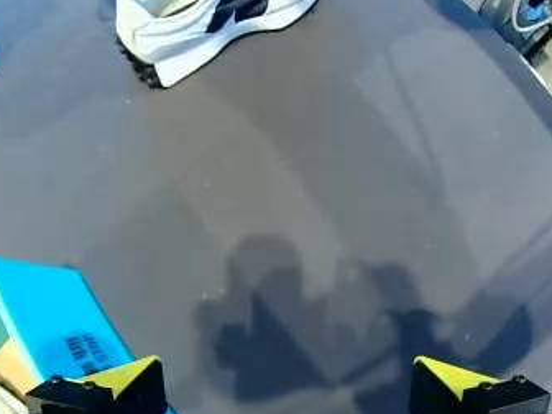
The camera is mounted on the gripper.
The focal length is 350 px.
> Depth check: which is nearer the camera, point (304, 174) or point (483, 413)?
Point (483, 413)
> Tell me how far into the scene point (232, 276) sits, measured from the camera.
0.326 metres
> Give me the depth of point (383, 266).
0.327 metres
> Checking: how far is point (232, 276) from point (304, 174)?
0.124 metres
